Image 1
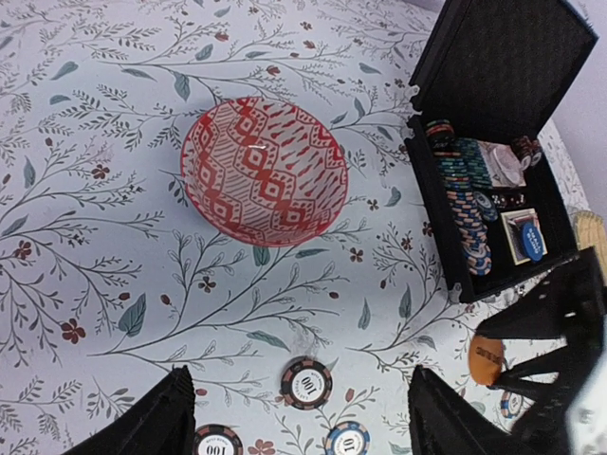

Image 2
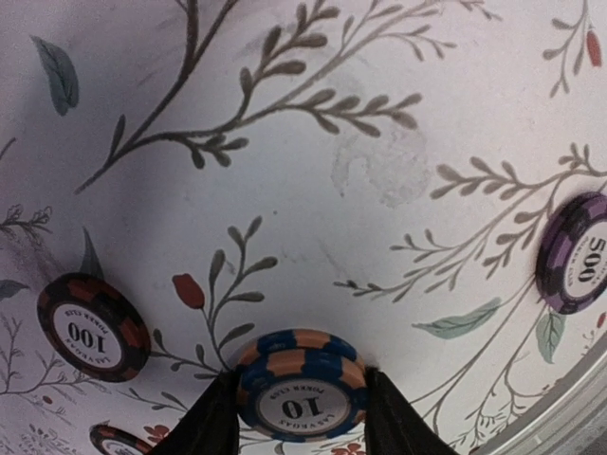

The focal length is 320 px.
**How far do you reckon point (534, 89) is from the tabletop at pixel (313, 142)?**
Roughly 5.8 cm.

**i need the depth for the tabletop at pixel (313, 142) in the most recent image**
6.7 cm from the camera.

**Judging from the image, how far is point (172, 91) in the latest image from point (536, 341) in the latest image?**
The distance is about 13.7 cm.

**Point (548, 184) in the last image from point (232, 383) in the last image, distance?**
Around 10.7 cm.

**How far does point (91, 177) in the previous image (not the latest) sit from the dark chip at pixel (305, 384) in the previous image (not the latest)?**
About 23.4 cm apart.

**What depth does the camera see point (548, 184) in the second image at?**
Its depth is about 7.0 cm.

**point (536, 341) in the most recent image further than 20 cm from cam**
No

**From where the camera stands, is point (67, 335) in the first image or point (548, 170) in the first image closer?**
Point (67, 335) in the first image, it seems.

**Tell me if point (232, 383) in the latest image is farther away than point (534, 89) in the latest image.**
Yes

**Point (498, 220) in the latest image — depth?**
Approximately 7.4 cm.

